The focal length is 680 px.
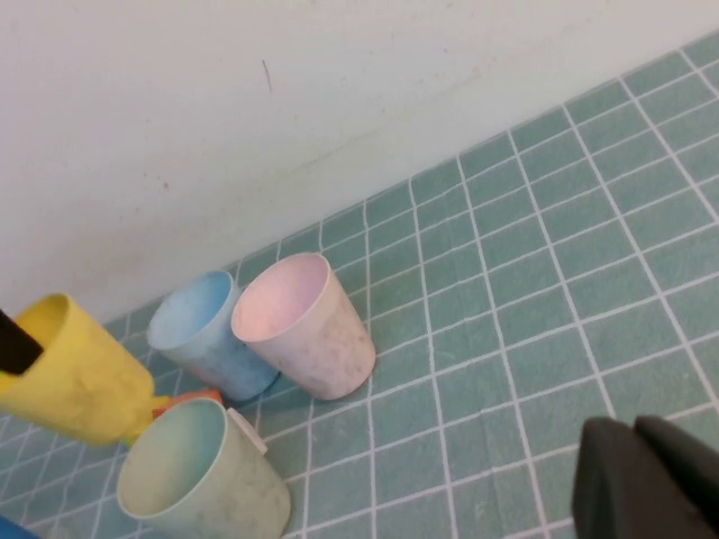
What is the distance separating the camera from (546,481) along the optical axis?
34.2 cm

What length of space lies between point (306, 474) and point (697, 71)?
15.64 inches

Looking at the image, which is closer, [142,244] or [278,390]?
[278,390]

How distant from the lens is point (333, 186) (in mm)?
611

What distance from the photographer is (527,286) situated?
1.434 feet

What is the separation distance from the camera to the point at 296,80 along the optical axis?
1.804 feet

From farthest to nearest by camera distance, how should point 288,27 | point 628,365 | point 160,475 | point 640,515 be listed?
point 288,27
point 160,475
point 628,365
point 640,515

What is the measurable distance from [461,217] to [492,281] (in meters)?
0.08

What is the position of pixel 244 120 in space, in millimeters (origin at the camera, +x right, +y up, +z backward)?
(-90, 133, -573)

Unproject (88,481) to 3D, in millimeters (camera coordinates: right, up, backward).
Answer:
(-210, -162, -546)

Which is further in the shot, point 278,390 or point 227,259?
point 227,259

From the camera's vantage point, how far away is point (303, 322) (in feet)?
1.33

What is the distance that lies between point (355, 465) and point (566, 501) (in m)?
0.13

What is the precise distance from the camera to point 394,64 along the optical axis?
0.54m

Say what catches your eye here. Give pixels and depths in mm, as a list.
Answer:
- pink cup [305,326]: 408 mm

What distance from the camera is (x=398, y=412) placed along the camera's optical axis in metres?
0.42

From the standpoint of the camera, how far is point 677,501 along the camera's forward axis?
85 millimetres

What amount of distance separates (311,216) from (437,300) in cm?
20.2
